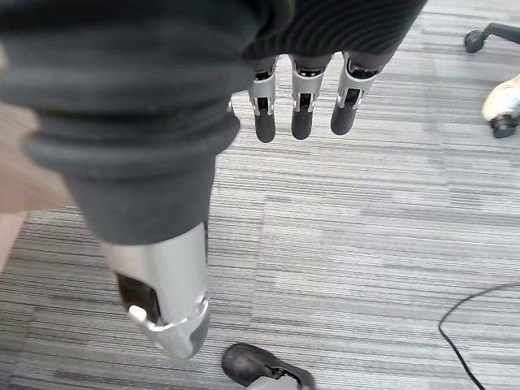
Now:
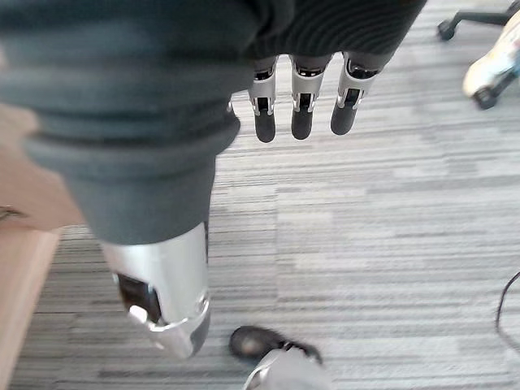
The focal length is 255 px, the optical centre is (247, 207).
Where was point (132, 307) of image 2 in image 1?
on the gripper
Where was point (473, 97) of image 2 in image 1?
[490, 123]
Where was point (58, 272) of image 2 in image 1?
[20, 258]
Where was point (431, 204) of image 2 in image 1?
[426, 235]
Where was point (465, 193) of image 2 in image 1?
[463, 228]
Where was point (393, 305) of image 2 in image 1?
[369, 339]
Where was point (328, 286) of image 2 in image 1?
[305, 310]
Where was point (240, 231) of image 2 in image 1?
[222, 238]
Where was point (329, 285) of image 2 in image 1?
[306, 309]
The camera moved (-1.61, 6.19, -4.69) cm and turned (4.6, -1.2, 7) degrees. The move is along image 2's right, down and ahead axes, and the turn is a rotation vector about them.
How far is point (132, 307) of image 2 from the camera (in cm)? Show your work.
In image 1: it moves with the camera, so can't triangulate
Depth by eye ≈ 6.5 cm
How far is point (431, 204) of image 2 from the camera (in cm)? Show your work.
In image 1: (426, 235)
Lens distortion: small
Corrected for the turn = (426, 235) rotated by (-4.6, 1.2, -7) degrees = (439, 233)
Parallax in y = 233 - 204 = 29 px
Pixels from centre = 233 - 207 = 26 px
Depth = (focal length * move down - pixels from centre * move ahead) / parallax = (255 * 6.19 - 26 * (-4.69)) / 29 = (1578.45 - (-121.94)) / 29 = 1700.39 / 29 = 58.6 cm
